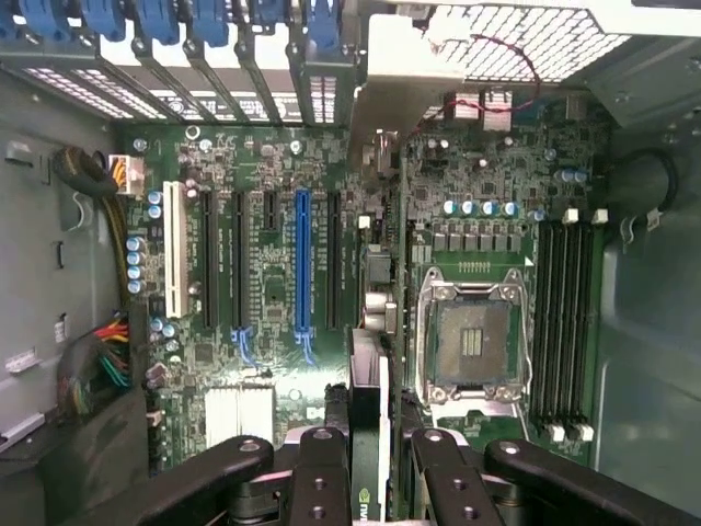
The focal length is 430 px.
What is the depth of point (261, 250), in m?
0.29
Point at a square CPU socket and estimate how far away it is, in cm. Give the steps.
Location: (471, 340)
Endpoints: (470, 301), (470, 386)
Size in the image = 386 - 301 = 85 px
Real size: about 5.9 cm
Distance from the camera = focal length * real size / size in the image = 430 * 5.9 / 85 = 29.8 cm
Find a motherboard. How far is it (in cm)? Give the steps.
Location: (268, 252)
Endpoints: (130, 291), (598, 281)
Size in the image = sqrt((598 - 130)^2 + (291 - 281)^2) = 468 px
Real size: about 31.5 cm
Distance from the camera = focal length * real size / size in the image = 430 * 31.5 / 468 = 28.9 cm
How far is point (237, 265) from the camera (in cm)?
28.3
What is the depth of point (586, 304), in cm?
29.5
